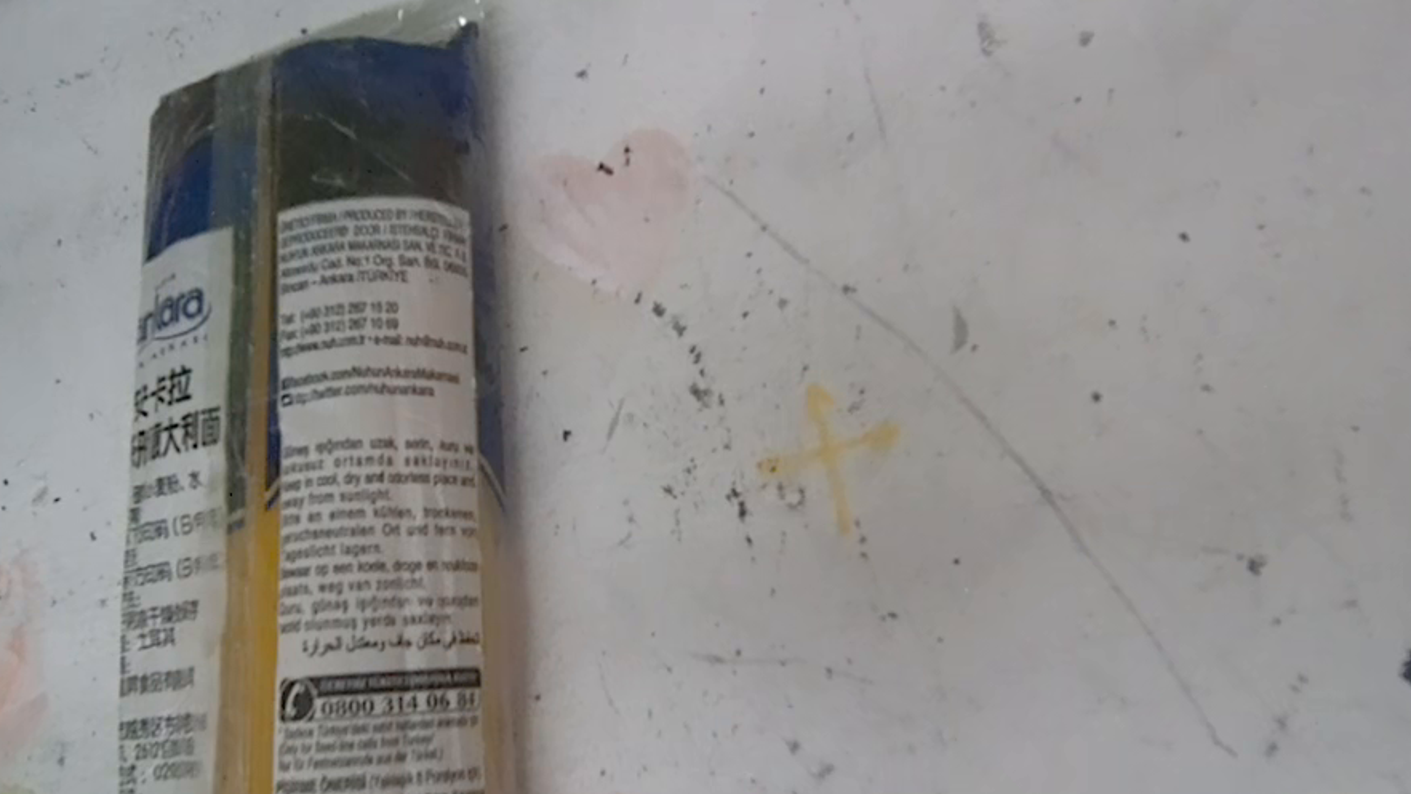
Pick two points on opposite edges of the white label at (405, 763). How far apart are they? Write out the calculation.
Actual size ≈ 3.5 cm
Edges: (276, 766), (485, 762)
Apparent size = √((485 - 276)² + (766 - 762)²) = 209 px
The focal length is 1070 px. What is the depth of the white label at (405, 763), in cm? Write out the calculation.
Depth = focal length × actual size / apparent size = 1070 × 3.5 / 209 = 17.9 cm
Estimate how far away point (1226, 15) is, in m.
0.191
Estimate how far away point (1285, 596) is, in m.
0.174
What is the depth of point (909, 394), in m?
0.196
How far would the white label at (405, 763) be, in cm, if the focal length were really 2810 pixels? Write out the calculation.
Depth = focal length × actual size / apparent size = 2810 × 3.5 / 209 = 47.1 cm
